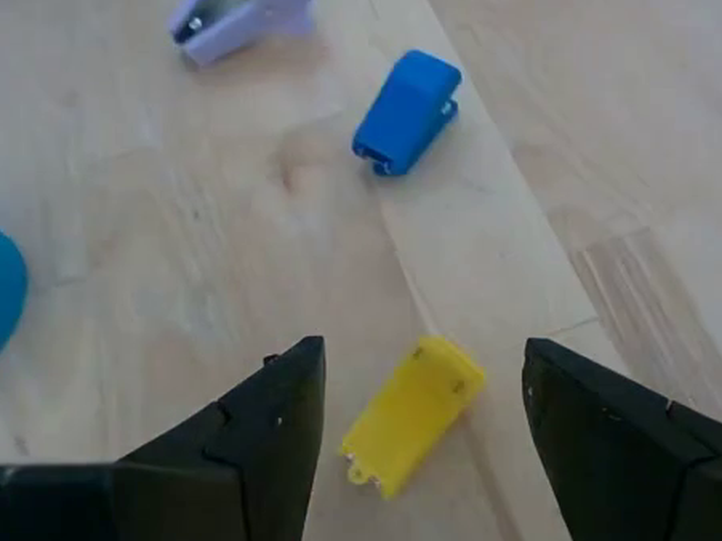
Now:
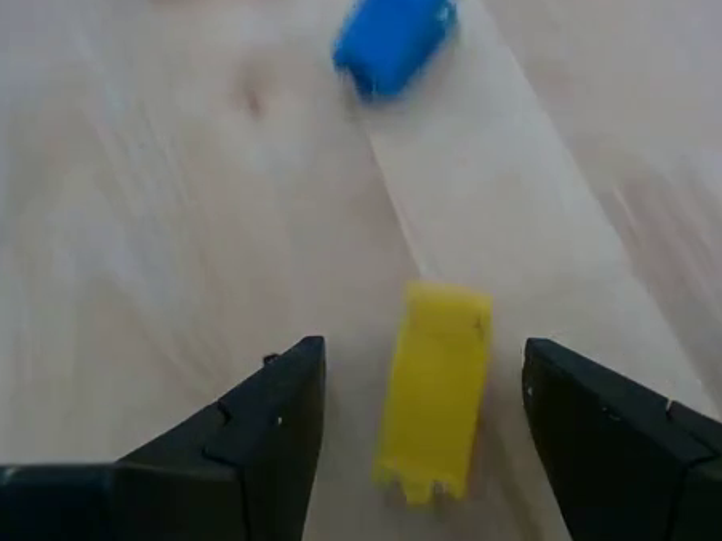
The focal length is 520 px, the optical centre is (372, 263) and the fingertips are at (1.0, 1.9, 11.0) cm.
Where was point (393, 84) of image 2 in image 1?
[402, 164]
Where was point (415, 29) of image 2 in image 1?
[422, 120]
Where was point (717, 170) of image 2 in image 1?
[669, 234]
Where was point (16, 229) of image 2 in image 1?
[95, 287]
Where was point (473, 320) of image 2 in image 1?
[456, 384]
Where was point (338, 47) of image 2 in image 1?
[355, 133]
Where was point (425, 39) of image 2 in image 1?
[430, 128]
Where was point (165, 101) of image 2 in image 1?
[214, 177]
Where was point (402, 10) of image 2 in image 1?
[412, 104]
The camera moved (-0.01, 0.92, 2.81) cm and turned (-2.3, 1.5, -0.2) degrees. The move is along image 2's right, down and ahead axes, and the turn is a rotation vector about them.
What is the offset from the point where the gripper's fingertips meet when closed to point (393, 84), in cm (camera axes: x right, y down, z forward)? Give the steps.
Same point in image 1: (402, 164)
Lens distortion: small
Corrected for the turn = (402, 164) rotated by (2.3, -1.5, 0.2) degrees = (389, 142)
Parallax in y = 142 - 84 = 58 px
Pixels from centre = 142 - 263 = -121 px
Depth = (focal length * move down - pixels from centre * move ahead) / parallax = (520 * 0.92 - (-121) * 2.81) / 58 = (478.4 - (-340.01)) / 58 = 818.41 / 58 = 14.1 cm
Right of the camera = (x - centre x) * depth / focal length = (393 - 372) * 14.1 / 520 = 0.6 cm
Down from the camera = (y - centre y) * depth / focal length = (84 - 263) * 14.1 / 520 = -4.9 cm
From the fingertips = (right, down, depth) - fingertips = (0.6, -4.9, 14.1) - (1.0, 1.9, 11.0) = (-0.4, -6.8, 3.1) cm
Between the fingers? no
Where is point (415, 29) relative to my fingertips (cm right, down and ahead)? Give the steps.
Same point in image 1: (422, 120)
Lens distortion: small
Corrected for the turn = (422, 120) rotated by (2.3, -1.5, 0.2) degrees = (409, 98)
Parallax in y = 98 - 29 = 69 px
Pixels from centre = 98 - 263 = -165 px
Depth = (focal length * move down - pixels from centre * move ahead) / parallax = (520 * 0.92 - (-165) * 2.81) / 69 = (478.4 - (-463.65)) / 69 = 942.05 / 69 = 13.7 cm
Right of the camera = (x - centre x) * depth / focal length = (415 - 372) * 13.7 / 520 = 1.1 cm
Down from the camera = (y - centre y) * depth / focal length = (29 - 263) * 13.7 / 520 = -6.2 cm
From the fingertips = (right, down, depth) - fingertips = (1.1, -6.2, 13.7) - (1.0, 1.9, 11.0) = (0.1, -8.1, 2.7) cm
Between the fingers? no
